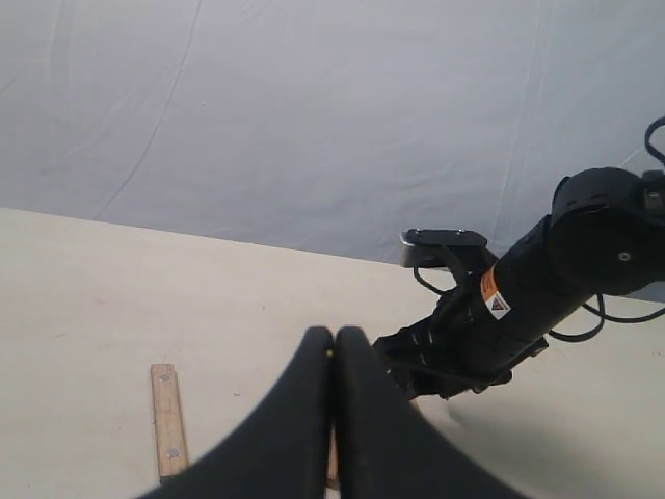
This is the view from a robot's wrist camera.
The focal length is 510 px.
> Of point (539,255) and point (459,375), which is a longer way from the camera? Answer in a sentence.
My answer is point (459,375).
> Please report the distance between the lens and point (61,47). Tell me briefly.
Close to 0.688 meters.
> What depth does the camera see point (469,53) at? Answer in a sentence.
I'd estimate 0.859 meters.
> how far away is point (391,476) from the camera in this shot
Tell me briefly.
Somewhere near 0.062 meters.
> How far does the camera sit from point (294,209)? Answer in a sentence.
I'd estimate 0.886 meters.
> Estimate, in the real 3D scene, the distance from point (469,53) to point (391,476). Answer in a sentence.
It's about 0.887 meters.
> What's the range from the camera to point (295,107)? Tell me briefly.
Roughly 0.816 meters from the viewpoint.
